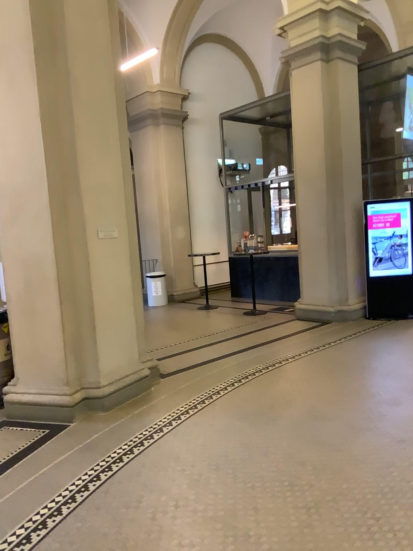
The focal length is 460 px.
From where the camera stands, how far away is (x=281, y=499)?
8.44ft

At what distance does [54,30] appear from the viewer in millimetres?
3814

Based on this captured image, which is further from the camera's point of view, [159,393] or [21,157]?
[159,393]

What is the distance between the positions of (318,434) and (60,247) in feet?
8.40

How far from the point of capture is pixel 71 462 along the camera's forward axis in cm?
316

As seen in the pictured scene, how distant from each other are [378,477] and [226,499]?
0.92 meters

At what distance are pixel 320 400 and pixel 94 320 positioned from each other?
2110 millimetres

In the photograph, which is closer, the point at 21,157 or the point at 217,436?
the point at 217,436

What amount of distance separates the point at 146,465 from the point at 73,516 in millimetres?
610

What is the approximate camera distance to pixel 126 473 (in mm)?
2969

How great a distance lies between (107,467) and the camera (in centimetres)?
307

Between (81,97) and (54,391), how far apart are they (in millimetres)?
2601

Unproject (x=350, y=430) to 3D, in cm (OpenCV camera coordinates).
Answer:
(106, 118, 335)

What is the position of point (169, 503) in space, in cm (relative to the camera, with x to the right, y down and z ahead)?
(-20, 134, 262)

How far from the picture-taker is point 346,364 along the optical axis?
484cm

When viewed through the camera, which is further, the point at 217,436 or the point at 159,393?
the point at 159,393

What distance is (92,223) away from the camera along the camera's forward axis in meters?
4.11

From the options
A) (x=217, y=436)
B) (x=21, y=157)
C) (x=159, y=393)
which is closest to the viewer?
(x=217, y=436)

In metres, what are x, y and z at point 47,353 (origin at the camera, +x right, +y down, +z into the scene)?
(-1.38, 0.73, 3.99)

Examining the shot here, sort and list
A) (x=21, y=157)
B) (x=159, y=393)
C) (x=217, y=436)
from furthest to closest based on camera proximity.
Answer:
1. (x=159, y=393)
2. (x=21, y=157)
3. (x=217, y=436)

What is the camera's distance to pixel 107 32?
14.1 feet

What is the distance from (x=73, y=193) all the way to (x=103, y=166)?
44 centimetres

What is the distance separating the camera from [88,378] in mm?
4145
